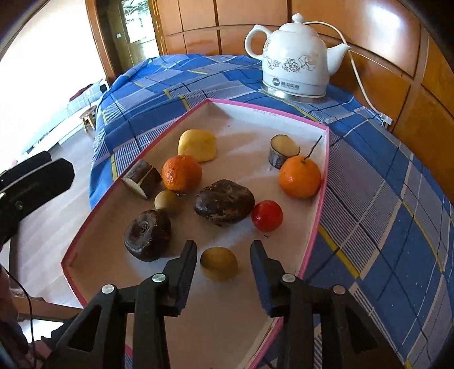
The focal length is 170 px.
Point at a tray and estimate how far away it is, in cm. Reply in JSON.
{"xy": [223, 329], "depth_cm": 10.3}
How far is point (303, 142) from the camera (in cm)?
20.3
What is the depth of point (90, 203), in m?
0.21
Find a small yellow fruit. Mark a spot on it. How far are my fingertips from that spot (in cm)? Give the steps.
Where the fingertips would meet: pixel (224, 246), depth ≈ 12.9 cm
Small yellow fruit: pixel (197, 144), depth ≈ 18.3 cm
Forward = object depth - fingertip depth = 18.3 - 12.9 = 5.4 cm
Right of the fingertips ≈ -2.9 cm
Down from the fingertips ≈ -9.6 cm
Distance = √(forward² + right² + down²) = √(5.4² + (-2.9)² + (-9.6)²) = 11.4 cm
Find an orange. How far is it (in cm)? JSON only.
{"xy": [300, 176], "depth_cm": 14.1}
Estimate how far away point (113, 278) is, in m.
0.13
